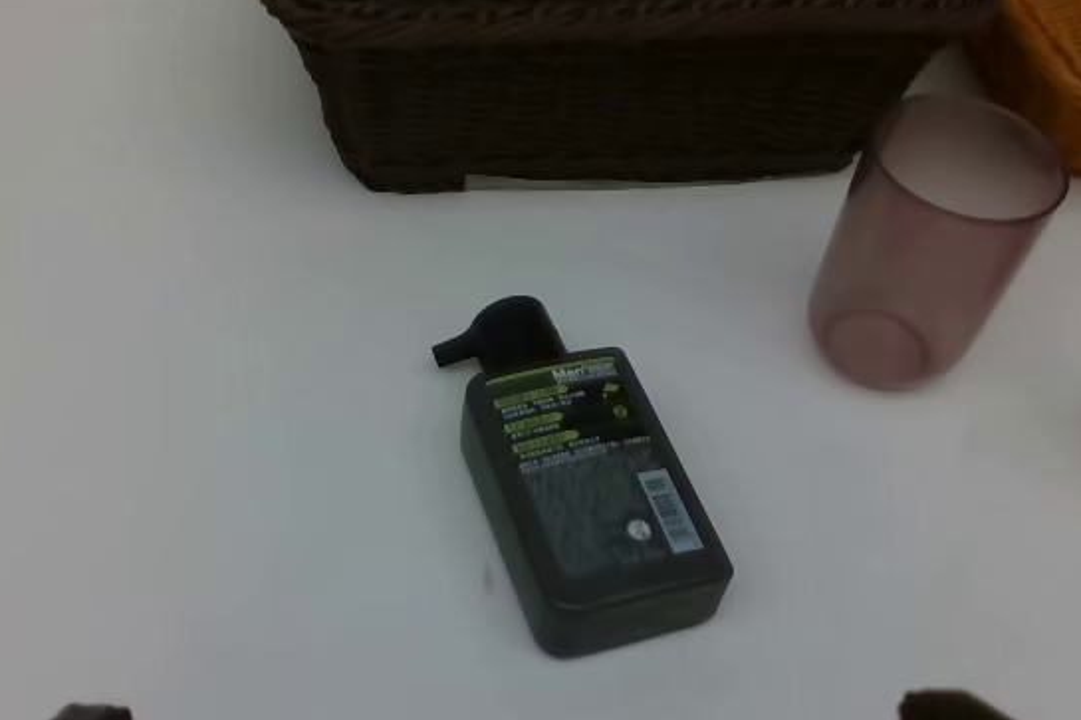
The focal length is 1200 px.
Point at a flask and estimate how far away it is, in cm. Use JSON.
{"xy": [588, 488], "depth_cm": 39.7}
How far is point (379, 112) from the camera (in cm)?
48.9
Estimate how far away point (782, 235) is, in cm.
53.6
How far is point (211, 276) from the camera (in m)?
0.498
